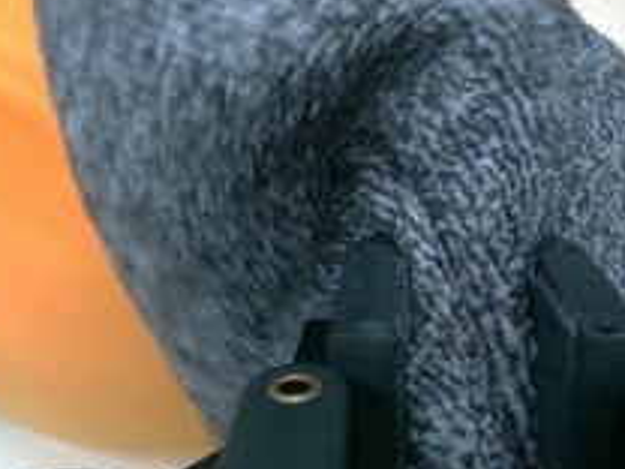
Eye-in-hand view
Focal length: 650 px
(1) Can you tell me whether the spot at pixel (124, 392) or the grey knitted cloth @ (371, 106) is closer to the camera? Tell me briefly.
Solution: The grey knitted cloth @ (371, 106).
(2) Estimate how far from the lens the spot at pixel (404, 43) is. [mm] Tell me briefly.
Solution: Its depth is about 93 millimeters.
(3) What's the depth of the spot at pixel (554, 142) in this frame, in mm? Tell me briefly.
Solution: Approximately 93 millimeters.
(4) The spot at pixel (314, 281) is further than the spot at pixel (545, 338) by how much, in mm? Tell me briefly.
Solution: 20 millimeters farther.
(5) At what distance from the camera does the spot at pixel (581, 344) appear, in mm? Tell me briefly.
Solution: Looks like 70 millimeters.
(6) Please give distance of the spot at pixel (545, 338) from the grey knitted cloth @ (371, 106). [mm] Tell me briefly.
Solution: Around 41 millimeters, point to point.
